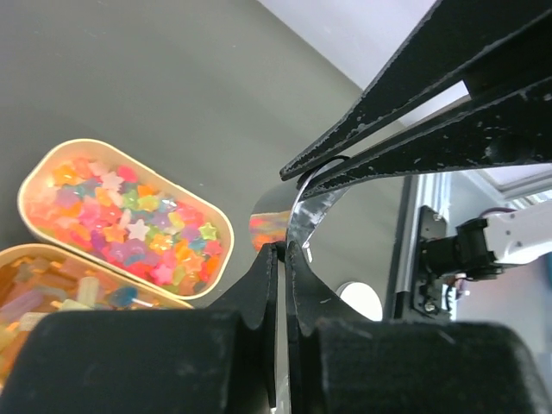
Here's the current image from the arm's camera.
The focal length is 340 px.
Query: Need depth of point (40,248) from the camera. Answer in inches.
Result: 10.8 in
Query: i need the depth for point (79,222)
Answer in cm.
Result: 31.2 cm
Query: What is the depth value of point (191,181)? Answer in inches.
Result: 15.8 in
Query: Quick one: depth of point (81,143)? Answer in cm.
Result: 31.2 cm
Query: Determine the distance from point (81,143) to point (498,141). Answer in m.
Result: 0.335 m
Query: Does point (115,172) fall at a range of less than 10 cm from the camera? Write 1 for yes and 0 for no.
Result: 0
